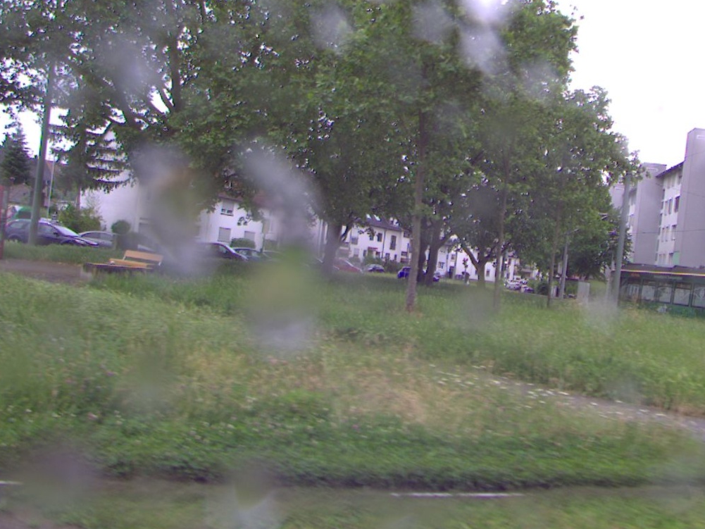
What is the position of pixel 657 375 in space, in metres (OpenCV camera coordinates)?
(4.43, 1.56, 9.64)

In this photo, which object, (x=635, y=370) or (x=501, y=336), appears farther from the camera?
(x=501, y=336)

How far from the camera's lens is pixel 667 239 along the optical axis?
6663cm

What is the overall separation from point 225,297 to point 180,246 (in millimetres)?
14895

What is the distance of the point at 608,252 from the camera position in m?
56.6

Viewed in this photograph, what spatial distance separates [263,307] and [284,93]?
7.90 m

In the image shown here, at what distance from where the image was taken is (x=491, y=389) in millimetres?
6458

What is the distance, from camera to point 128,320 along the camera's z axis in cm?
791

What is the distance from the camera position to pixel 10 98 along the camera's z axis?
2688 cm

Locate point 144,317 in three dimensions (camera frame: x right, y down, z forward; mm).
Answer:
(-2298, 574, 8124)

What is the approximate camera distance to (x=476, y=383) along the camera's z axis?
726 centimetres

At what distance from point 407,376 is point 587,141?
19.5 m

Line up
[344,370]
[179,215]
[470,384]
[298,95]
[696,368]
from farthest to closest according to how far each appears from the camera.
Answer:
1. [179,215]
2. [298,95]
3. [696,368]
4. [344,370]
5. [470,384]

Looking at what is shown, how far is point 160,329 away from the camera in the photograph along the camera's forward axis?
304 inches

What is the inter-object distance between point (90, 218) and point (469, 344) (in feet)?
193

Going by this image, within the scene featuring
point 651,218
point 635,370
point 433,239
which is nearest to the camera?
point 635,370

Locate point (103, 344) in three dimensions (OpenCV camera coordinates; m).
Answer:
(-2.04, 0.64, 6.07)

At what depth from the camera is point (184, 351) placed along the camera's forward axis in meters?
6.94

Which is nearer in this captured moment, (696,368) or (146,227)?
(696,368)

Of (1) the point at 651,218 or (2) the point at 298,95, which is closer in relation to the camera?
(2) the point at 298,95

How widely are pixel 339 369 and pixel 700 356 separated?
9.04 meters

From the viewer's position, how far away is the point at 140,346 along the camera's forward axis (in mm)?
6723

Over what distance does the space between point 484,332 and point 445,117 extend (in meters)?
4.94
